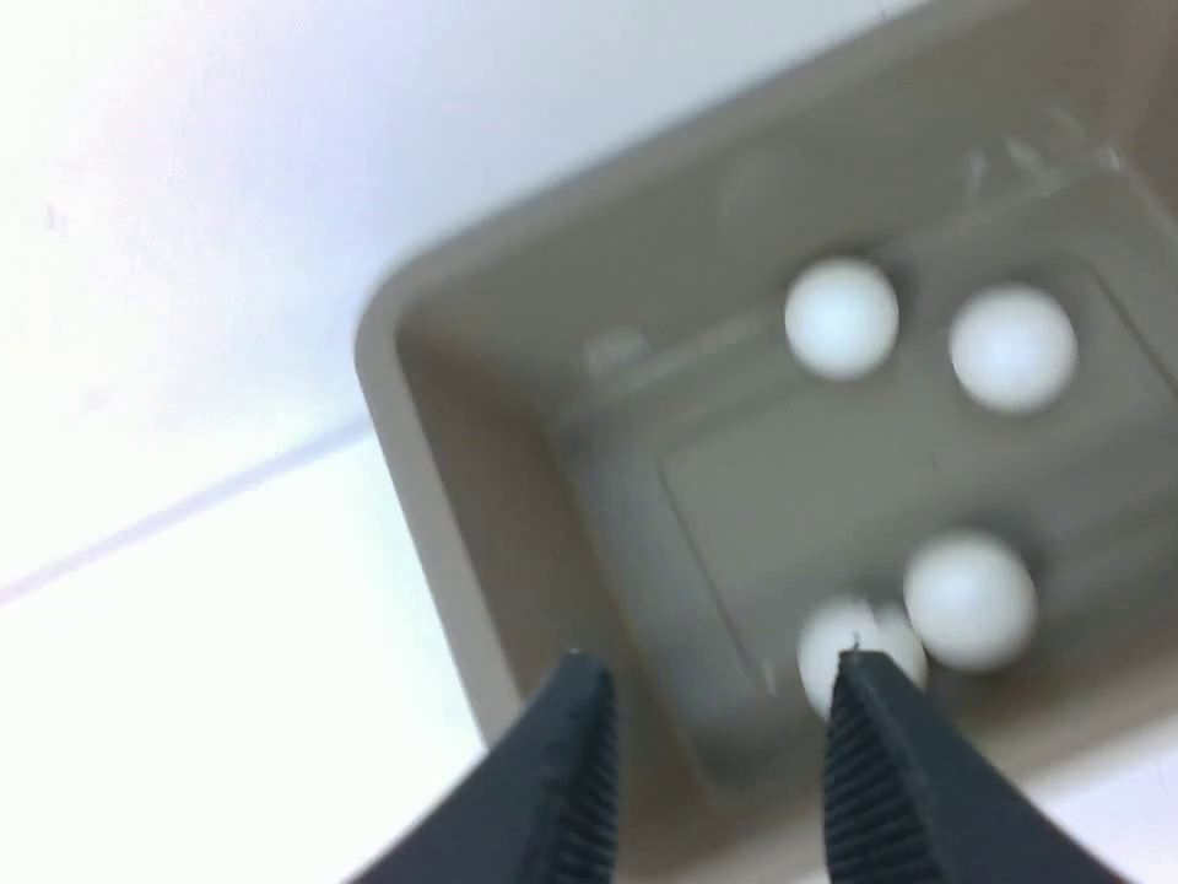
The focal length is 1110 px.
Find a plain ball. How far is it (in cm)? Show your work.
Location: (841, 305)
Endpoints: (841, 258), (841, 379)
Apparent size = 379 - 258 = 121 px
Physical size: about 4.4 cm
Depth = focal length * physical size / apparent size = 1110 * 4.4 / 121 = 40.4 cm
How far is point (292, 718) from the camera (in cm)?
41.7
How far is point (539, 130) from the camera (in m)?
0.32
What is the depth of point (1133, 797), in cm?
34.7
